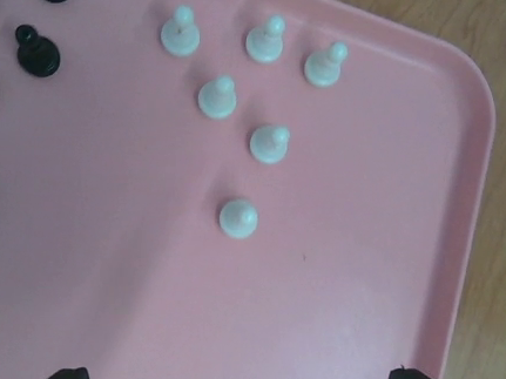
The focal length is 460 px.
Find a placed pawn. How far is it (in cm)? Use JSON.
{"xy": [265, 45], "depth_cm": 18.9}
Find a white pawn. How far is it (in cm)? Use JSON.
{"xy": [323, 65], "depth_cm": 19.0}
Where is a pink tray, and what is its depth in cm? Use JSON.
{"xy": [72, 248], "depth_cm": 18.1}
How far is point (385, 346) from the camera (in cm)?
20.3
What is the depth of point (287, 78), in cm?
19.9
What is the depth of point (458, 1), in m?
0.219
